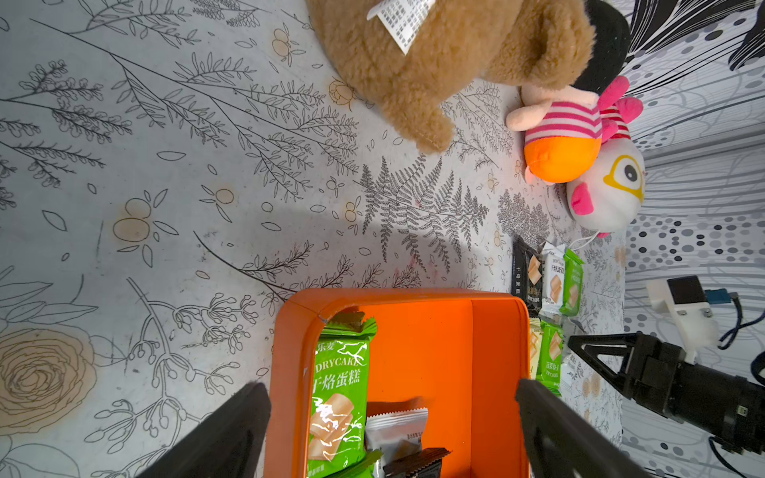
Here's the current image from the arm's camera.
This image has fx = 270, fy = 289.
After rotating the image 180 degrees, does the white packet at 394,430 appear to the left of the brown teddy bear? no
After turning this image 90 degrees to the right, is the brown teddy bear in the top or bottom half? bottom
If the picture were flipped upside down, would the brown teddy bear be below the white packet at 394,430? yes
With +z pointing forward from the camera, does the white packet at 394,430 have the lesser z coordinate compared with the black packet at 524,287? yes
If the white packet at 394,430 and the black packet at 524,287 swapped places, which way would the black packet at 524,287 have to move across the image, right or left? left
